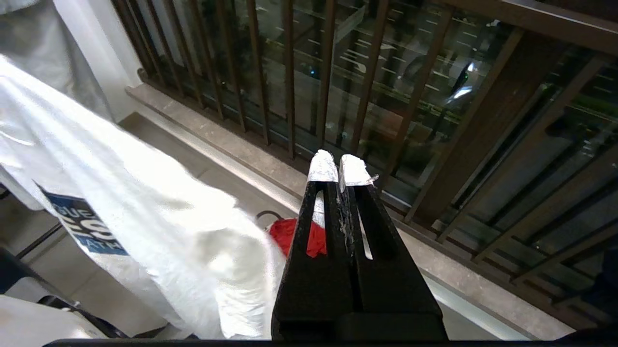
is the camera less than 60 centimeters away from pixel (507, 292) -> No
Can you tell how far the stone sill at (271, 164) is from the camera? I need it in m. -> 1.250
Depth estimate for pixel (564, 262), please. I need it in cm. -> 84.5
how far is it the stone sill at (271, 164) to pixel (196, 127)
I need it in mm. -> 381
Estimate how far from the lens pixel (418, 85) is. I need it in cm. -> 76.0
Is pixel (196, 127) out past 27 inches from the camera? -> Yes
